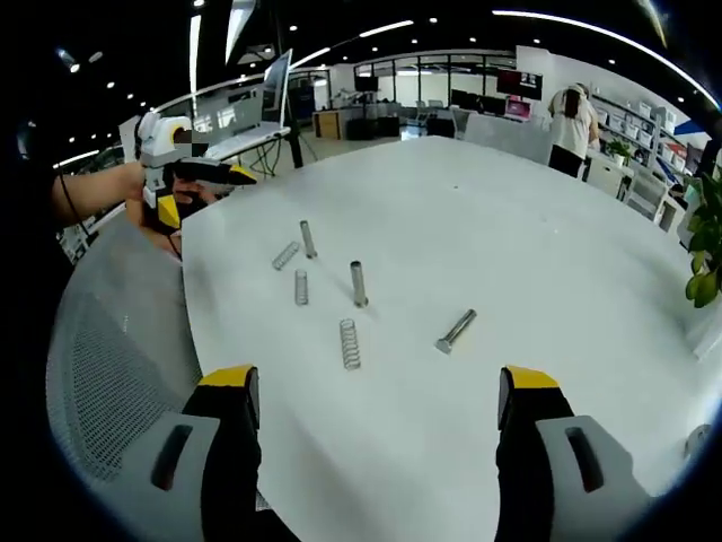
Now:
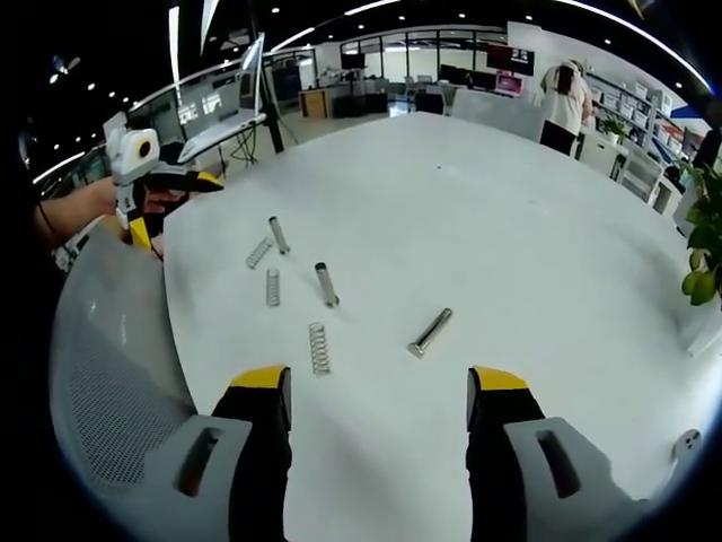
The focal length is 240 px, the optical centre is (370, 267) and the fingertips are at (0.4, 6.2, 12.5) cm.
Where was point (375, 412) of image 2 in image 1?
[405, 405]
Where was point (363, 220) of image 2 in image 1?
[387, 231]
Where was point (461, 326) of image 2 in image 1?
[485, 326]
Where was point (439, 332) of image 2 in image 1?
[465, 331]
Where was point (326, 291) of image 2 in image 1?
[357, 290]
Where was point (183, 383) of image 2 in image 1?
[195, 377]
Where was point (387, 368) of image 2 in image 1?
[417, 363]
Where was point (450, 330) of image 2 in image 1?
[475, 329]
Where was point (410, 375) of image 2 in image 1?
[438, 371]
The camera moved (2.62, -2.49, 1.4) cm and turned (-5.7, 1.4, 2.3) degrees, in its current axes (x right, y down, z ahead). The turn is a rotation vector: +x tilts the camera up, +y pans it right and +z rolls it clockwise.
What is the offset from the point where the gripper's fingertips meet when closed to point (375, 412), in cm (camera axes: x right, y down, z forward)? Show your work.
Same point in image 1: (405, 405)
Lens distortion: too large to triangulate
Depth by eye ≈ 17.4 cm
Right of the camera ≈ 0.3 cm
Down from the camera ≈ 12.2 cm
Offset = (right, down, depth) - fingertips = (0.3, 12.2, 17.4) - (0.4, 6.2, 12.5) = (-0.1, 6.0, 4.9) cm
Between the fingers? no
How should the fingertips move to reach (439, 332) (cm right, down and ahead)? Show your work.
Same point in image 1: (465, 331)
Lens distortion: small
With the camera's turn undone = (465, 331) rotated by (5.7, -1.4, -2.3) degrees = (458, 302)
Shift in y = 302 - 332 = -30 px
Pixels from centre = 302 - 267 = 35 px
Depth = (focal length * move down - pixels from centre * move ahead) / shift = (240 * (-2.49) - 35 * 1.4) / (-30) = (-597.6 - 49) / (-30) = -646.6 / (-30) = 21.6 cm
Right of the camera ≈ 6.6 cm
Down from the camera ≈ 6.2 cm
Offset = (right, down, depth) - fingertips = (6.6, 6.2, 21.6) - (0.4, 6.2, 12.5) = (6.2, 0.0, 9.1) cm
Between the fingers? no
